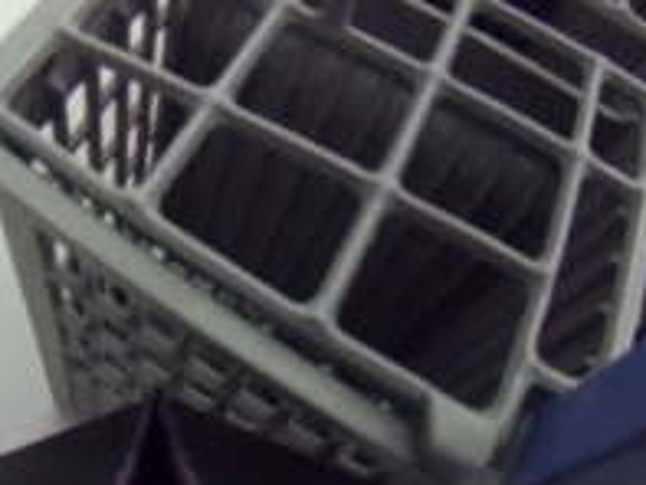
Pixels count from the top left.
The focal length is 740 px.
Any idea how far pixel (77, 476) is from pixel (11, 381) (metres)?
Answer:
0.113 metres.
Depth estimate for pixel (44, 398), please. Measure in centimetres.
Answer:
16.9 centimetres.
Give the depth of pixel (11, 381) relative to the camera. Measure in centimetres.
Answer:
16.9 centimetres.
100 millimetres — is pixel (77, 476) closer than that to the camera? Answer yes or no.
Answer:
Yes.
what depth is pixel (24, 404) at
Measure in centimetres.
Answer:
16.7 centimetres.
